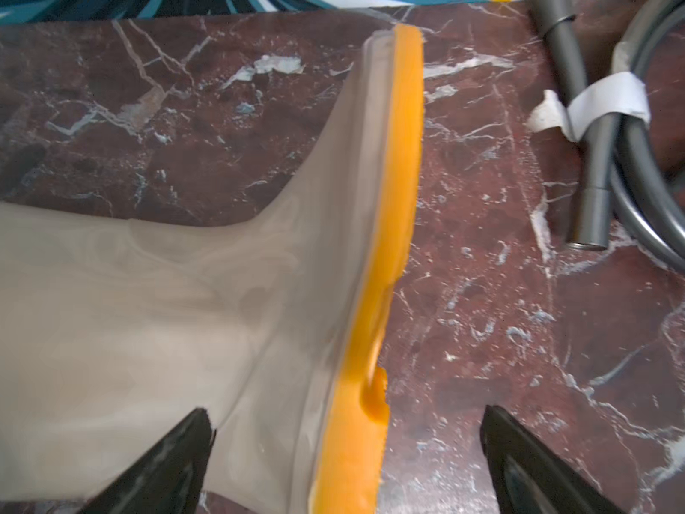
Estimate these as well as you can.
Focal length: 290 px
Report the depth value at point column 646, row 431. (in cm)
19.1cm.
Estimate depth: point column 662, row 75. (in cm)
20.7cm.
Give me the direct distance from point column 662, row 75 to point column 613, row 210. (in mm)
106mm.
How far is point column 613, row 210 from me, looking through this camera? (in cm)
19.7cm.
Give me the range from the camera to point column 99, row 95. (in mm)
192mm.
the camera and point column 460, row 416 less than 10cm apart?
No.
